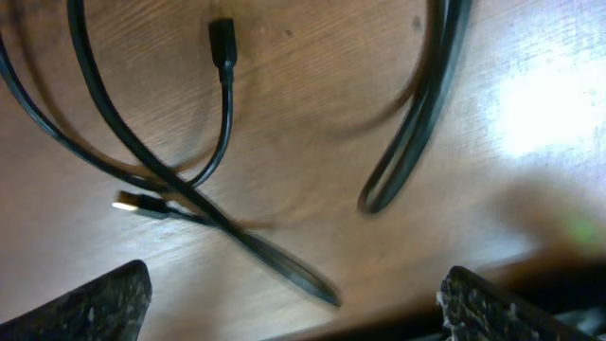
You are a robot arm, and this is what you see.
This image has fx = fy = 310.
The separation between the fingertips and the black plug at (222, 29) measures 12.2 centimeters.
